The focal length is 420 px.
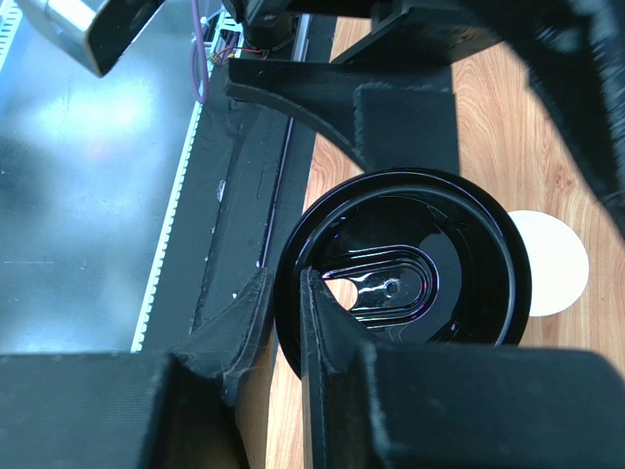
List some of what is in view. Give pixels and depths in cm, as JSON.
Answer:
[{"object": "lid", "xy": [407, 264], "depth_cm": 15.6}, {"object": "paper cup", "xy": [554, 264], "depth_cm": 35.4}]

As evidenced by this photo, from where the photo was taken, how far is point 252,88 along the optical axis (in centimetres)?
15.6

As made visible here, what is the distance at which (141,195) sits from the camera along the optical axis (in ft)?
1.707

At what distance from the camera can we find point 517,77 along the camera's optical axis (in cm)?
50.4

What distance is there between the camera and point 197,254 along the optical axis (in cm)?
48.9

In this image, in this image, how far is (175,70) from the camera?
56.7 cm

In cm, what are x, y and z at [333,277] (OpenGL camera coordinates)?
(0.7, -1.5, -15.3)

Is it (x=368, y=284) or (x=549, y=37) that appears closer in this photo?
(x=549, y=37)

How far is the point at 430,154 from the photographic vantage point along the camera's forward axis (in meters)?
0.184

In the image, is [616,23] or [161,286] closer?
[616,23]

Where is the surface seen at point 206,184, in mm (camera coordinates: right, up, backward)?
(-132, 62, -512)

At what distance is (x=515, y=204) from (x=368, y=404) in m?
0.482

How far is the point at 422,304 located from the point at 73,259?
48.9 centimetres

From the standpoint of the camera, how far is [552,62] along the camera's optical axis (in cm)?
8.2

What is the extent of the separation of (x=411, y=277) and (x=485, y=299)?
27mm

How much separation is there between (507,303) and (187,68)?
542mm

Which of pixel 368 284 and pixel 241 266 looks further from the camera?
pixel 241 266

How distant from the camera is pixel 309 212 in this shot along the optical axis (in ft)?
0.455
